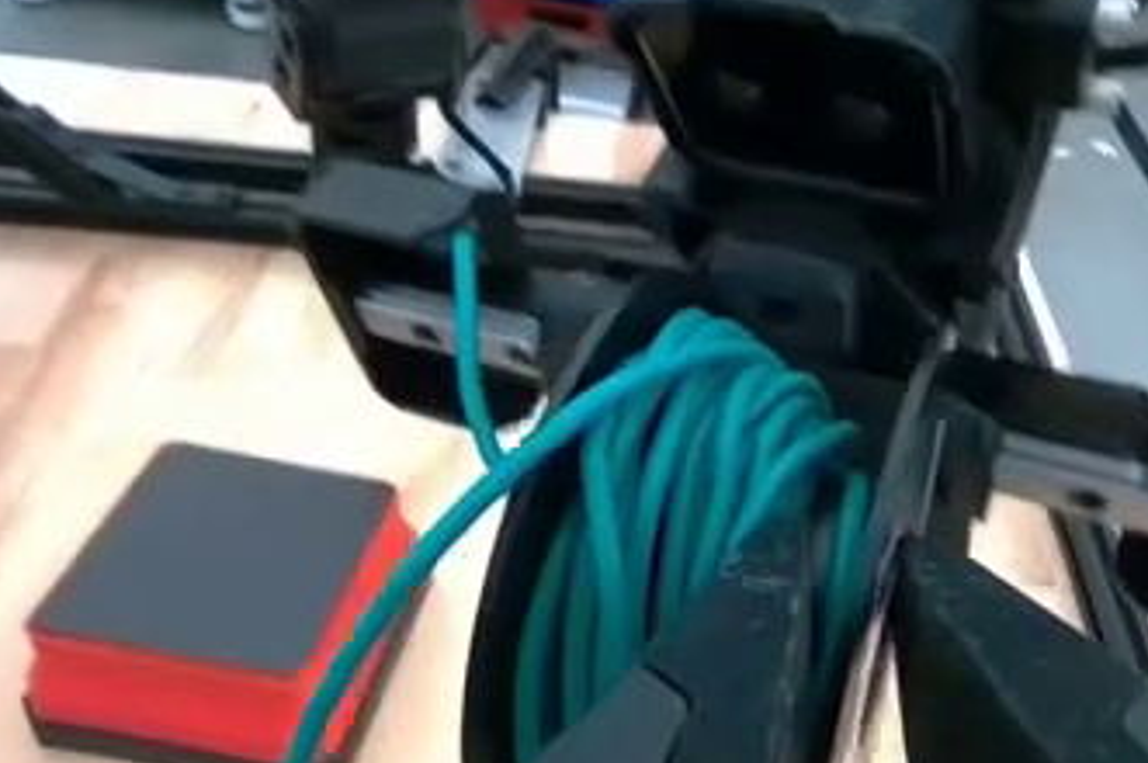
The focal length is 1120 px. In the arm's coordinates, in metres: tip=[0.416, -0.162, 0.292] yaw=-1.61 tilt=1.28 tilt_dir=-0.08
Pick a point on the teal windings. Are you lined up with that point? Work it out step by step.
Teal windings: at (671, 480)
Spot straight below the gripper: below the picture
Error right in the picture: about -0.019 m
Error up in the picture: about 0.019 m
Picture right, in the arm's axes = (cos(yaw), sin(yaw)) = (cos(-1.61), sin(-1.61)) = (-0.039, -0.999)
Picture up, in the arm's axes = (-sin(yaw), cos(yaw)) = (0.999, -0.039)
Move = error right * picture right + error up * picture up = -0.019 * (-0.039, -0.999) + 0.019 * (0.999, -0.039) = (0.020, 0.018) m
New position = tip + move = (0.416, -0.162) + (0.020, 0.018) = (0.436, -0.144) m
Distance to move = sqrt(0.020^2 + 0.018^2) = 0.027 m
Lined up (within 0.02 m)? 0.027 >= 0.02, so no
